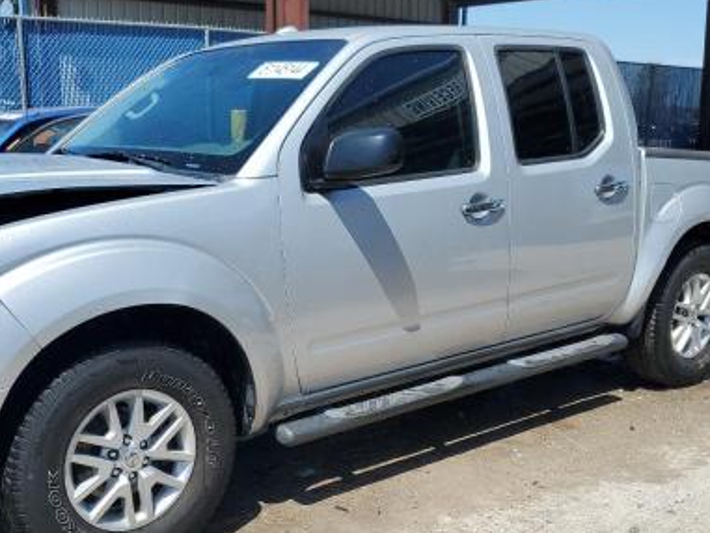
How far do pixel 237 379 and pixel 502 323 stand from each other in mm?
1458

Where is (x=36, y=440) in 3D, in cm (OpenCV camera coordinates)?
(-102, 56, 304)

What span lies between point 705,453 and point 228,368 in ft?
8.16

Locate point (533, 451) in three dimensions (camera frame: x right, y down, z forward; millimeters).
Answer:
(871, 905, 4718)

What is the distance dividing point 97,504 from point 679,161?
377 centimetres

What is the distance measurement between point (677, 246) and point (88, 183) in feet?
11.7

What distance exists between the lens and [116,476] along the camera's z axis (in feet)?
10.7

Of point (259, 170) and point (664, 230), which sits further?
point (664, 230)

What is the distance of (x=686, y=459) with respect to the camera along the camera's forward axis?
4650 millimetres

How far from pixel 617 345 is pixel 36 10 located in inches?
633

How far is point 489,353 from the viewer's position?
4591 millimetres

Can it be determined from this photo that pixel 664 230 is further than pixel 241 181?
Yes

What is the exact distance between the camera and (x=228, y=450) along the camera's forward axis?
354 cm

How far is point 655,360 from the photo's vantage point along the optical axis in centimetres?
556

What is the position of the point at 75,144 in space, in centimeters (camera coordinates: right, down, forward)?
(-129, -56, 445)

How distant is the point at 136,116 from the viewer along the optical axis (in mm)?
4446

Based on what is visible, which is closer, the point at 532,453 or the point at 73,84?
the point at 532,453

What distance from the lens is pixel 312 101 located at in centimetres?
381

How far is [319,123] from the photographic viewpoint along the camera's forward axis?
12.5ft

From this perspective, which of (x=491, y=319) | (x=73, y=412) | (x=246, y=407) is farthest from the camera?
(x=491, y=319)

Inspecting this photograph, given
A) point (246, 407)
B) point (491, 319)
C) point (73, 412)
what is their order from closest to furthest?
point (73, 412), point (246, 407), point (491, 319)

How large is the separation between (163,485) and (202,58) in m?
2.14

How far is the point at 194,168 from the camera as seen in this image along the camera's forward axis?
378cm
